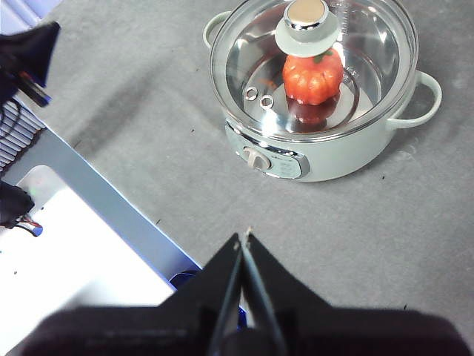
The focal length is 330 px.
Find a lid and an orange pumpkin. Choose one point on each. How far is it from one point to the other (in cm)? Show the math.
Lid: at (374, 33), depth ~ 43.2 cm
Orange pumpkin: at (313, 78), depth ~ 41.9 cm
Offset across the image ~ 10.1 cm
Depth offset = 43.2 - 41.9 = 1.3 cm
Distance = sqrt(offset across the image**2 + depth offset**2) = sqrt(10.1**2 + 1.3**2) = 10.2 cm
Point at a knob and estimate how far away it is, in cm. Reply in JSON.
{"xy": [257, 159], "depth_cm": 40.6}
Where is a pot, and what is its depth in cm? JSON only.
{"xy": [286, 140], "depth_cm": 36.3}
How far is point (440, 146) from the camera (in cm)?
46.0
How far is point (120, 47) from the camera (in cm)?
65.3
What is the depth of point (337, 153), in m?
0.378
